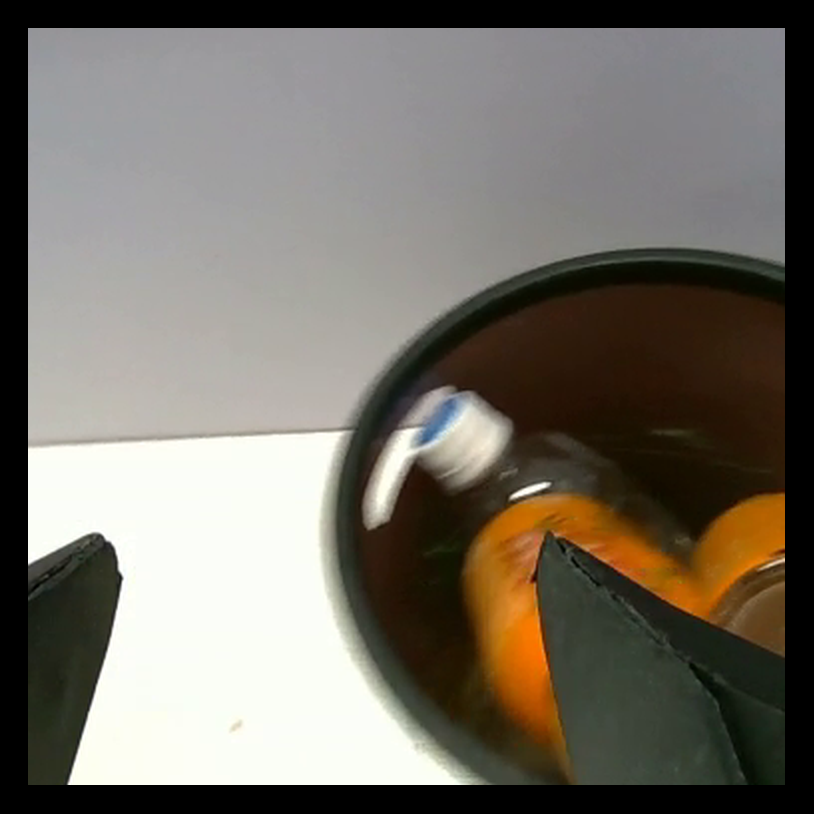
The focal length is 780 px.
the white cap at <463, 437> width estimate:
30 mm
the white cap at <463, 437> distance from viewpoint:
287 mm
